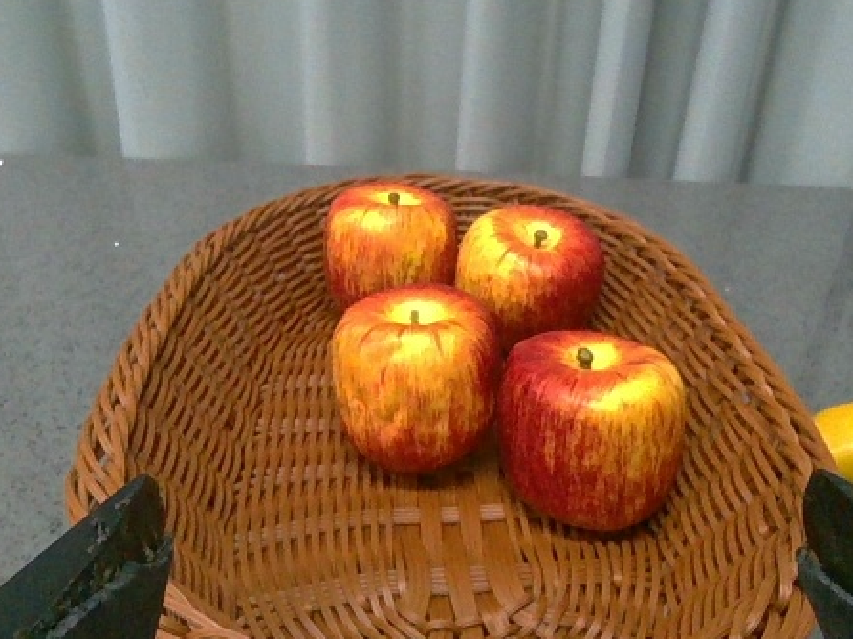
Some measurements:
Estimate the sideways and vertical offset of the apple basket at [370, 616] from the gripper's line of sight. (Unit: centimeters) Roughly is fine.

left by 2, down by 13

How far away along the pointing direction is the apple basket at [370, 616] from the gripper fingertips? (Unit: centimeters) Roughly is fine.

9

